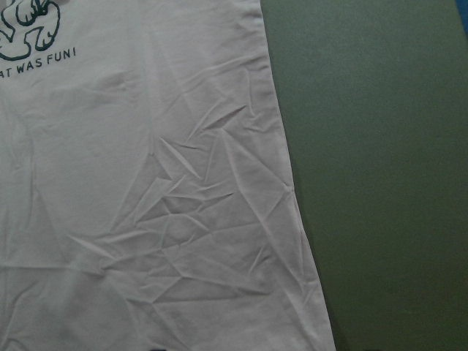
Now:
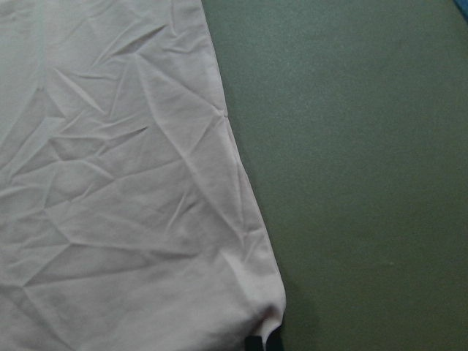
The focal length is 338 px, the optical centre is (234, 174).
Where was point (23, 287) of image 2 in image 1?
[152, 304]
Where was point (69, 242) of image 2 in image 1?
[181, 275]
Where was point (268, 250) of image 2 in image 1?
[320, 296]
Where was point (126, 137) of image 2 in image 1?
[217, 200]
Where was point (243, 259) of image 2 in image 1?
[302, 302]
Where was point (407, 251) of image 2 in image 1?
[419, 307]
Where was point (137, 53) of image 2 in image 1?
[224, 129]
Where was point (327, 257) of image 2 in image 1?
[362, 305]
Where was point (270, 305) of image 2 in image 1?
[320, 334]
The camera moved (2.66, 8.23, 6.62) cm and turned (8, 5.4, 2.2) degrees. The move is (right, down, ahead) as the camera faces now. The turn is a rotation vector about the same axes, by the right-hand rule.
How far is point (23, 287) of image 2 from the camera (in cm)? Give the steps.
In image 1: (152, 304)
Lens distortion: small
With the camera's turn undone = (152, 304) rotated by (-8, -5.4, -2.2) degrees = (117, 371)
Parallax in x = 117 - 23 = 94 px
Pixels from centre = 117 - 234 = -117 px
Depth = (focal length · move right - pixels from centre · move ahead) / parallax = (338 · 2.66 - (-117) · 6.62) / 94 = (899.08 - (-774.54)) / 94 = 1673.62 / 94 = 17.8 cm
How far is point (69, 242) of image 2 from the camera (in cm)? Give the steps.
In image 1: (181, 275)
Lens distortion: small
With the camera's turn undone = (181, 275) rotated by (-8, -5.4, -2.2) degrees = (149, 334)
Parallax in y = 334 - 242 = 92 px
Pixels from centre = 334 - 174 = 160 px
Depth = (focal length · move down - pixels from centre · move ahead) / parallax = (338 · 8.23 - 160 · 6.62) / 92 = (2781.74 - 1059.2) / 92 = 1722.54 / 92 = 18.7 cm
